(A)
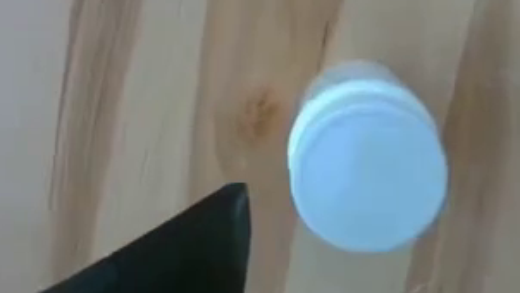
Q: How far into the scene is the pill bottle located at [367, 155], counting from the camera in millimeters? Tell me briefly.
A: Estimated at 115 mm.
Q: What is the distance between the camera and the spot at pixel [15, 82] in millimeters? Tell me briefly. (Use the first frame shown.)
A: Estimated at 191 mm.
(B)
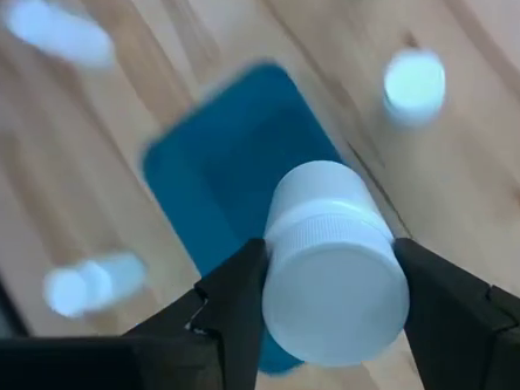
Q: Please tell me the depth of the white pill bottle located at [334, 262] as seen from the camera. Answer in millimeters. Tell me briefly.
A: Estimated at 89 mm.
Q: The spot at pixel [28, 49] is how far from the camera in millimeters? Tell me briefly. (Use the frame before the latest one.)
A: Approximately 188 mm.
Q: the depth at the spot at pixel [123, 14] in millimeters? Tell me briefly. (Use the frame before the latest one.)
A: 182 mm from the camera.
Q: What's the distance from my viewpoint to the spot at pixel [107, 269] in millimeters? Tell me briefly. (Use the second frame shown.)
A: 321 mm, roughly.
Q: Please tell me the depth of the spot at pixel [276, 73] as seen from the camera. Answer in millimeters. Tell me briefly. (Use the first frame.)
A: 182 mm.
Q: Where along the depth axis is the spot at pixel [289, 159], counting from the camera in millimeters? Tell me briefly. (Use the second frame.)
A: 312 mm.
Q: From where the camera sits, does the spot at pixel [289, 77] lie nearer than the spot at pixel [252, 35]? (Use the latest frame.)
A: Yes
